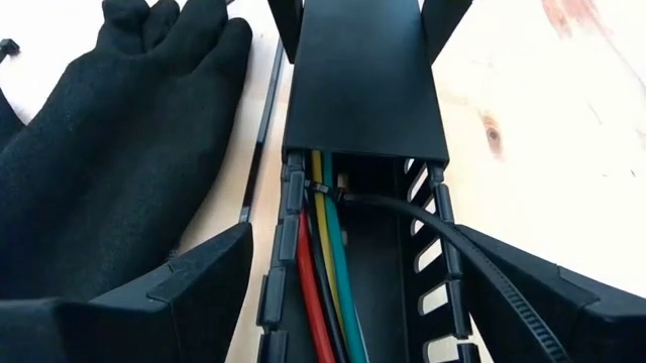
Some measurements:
If this photo were flipped vertically, would the black strip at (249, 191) appear on the right or left side of the gripper? -> left
If x runs from the photo's left edge rightward, is the black strip's x minus the black glove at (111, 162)'s x negative? -> no
Relative to the black glove, is steering to the right a move away from or toward it? -> away from
